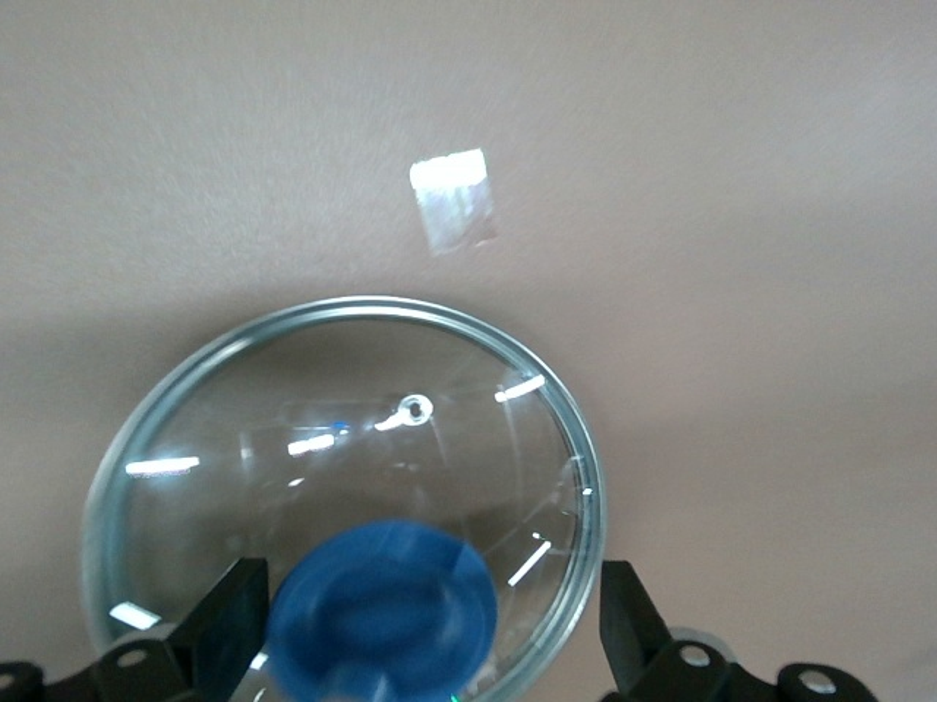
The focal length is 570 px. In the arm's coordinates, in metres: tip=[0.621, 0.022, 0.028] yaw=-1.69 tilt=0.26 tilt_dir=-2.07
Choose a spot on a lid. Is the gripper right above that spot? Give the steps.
Lid: pixel (330, 417)
Spot straight below the gripper: (437, 571)
Gap right in the image: about -0.028 m
Gap up in the image: about 0.038 m
Image right, in the arm's axes = (cos(yaw), sin(yaw)) = (cos(-1.69), sin(-1.69)) = (-0.119, -0.993)
Image up, in the arm's axes = (-sin(yaw), cos(yaw)) = (0.993, -0.119)
Move = gap right * image right + gap up * image up = -0.028 * (-0.119, -0.993) + 0.038 * (0.993, -0.119) = (0.041, 0.023) m
Target = tip + move = (0.621, 0.022) + (0.041, 0.023) = (0.662, 0.045) m
Distance to move = sqrt(0.041^2 + 0.023^2) = 0.047 m
Lined up (within 0.02 m)? 0.047 >= 0.02, so no
